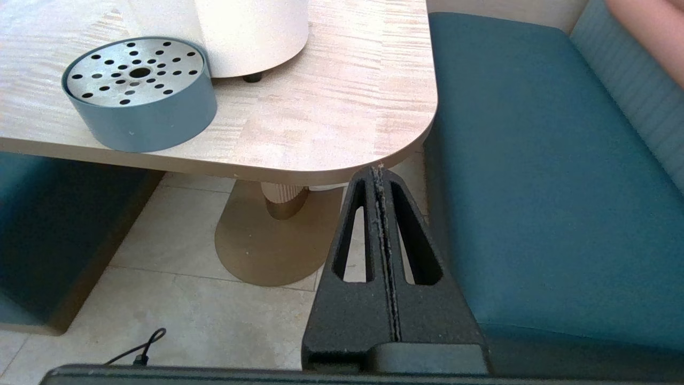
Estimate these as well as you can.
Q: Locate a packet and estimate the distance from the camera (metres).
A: not in this picture
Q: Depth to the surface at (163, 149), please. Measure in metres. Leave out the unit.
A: 0.319
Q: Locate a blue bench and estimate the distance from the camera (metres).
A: (534, 187), 0.745 meters
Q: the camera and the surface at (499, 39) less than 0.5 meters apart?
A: no
